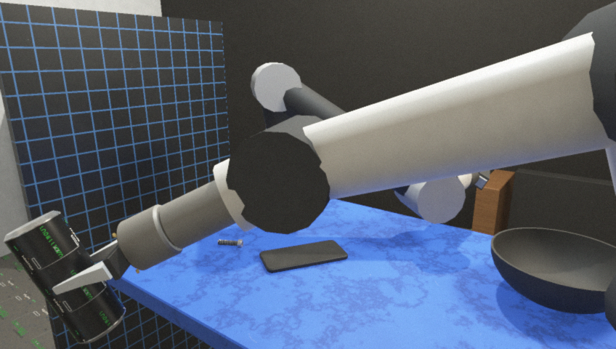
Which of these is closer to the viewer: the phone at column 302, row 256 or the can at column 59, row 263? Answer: The can.
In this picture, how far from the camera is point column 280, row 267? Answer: 64.1 cm.
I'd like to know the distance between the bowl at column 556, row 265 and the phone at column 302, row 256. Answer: 40.1 cm.
